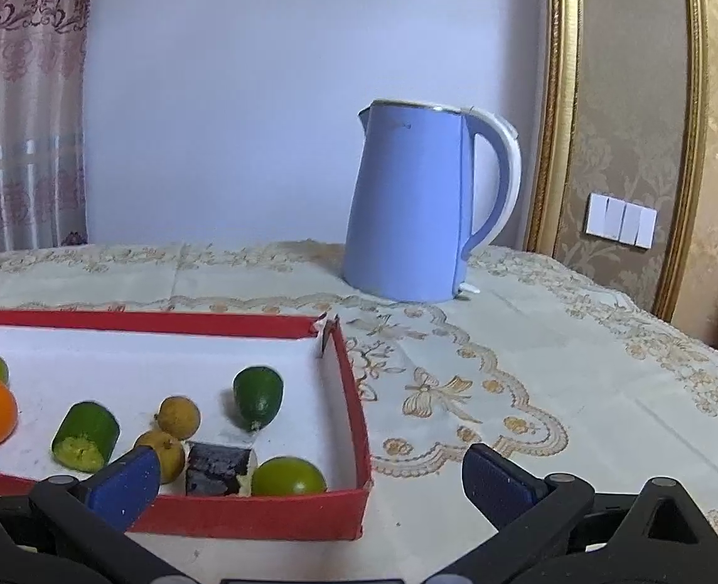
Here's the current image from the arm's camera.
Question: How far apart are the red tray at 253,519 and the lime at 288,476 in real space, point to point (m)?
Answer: 0.025

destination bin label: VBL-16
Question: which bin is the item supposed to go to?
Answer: bin VBL-16

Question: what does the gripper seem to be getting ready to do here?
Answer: pick up produce from a box

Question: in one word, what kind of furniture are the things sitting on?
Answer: table

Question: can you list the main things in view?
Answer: kettle, box of fruit and veg pieces, tablecloth, curtain, wall switches

